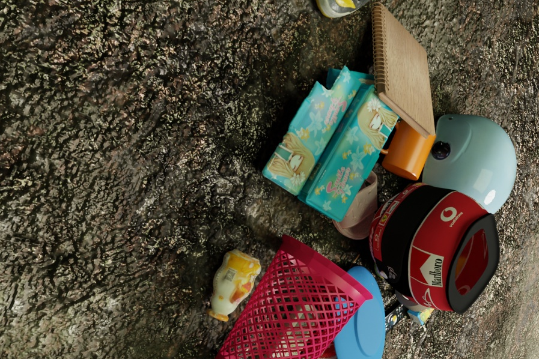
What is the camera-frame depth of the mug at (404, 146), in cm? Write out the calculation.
Opposite edges: (414, 129), (395, 174)
Physical size parallel to the image plane ≈ 9.7 cm
Size in the image = √((414 − 395)² + (174 − 129)²) = 49 px
Focal length ≈ 550 px
Depth = focal length × physical size ÷ size in the image = 550 × 9.7 ÷ 49 = 108.9 cm
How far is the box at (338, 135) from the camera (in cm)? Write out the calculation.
Opposite edges: (373, 76), (299, 199)
Physical size parallel to the image plane ≈ 23.8 cm
Size in the image = √((373 − 299)² + (199 − 76)²) = 144 px
Depth = focal length × physical size ÷ size in the image = 550 × 23.8 ÷ 144 = 90.9 cm
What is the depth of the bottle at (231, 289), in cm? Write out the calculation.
Opposite edges: (246, 254), (216, 319)
Physical size parallel to the image plane ≈ 11.3 cm
Size in the image = √((246 − 216)² + (319 − 254)²) = 72 px
Depth = focal length × physical size ÷ size in the image = 550 × 11.3 ÷ 72 = 86.3 cm
